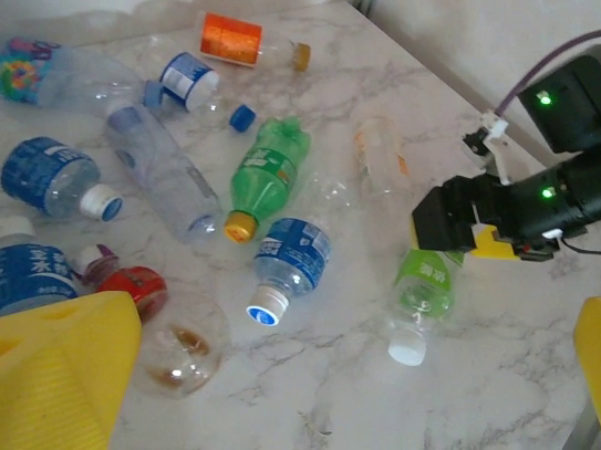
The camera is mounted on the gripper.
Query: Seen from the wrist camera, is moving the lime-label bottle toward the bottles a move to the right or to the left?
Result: left
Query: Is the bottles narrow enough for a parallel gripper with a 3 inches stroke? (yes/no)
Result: yes
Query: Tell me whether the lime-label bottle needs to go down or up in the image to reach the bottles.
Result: up
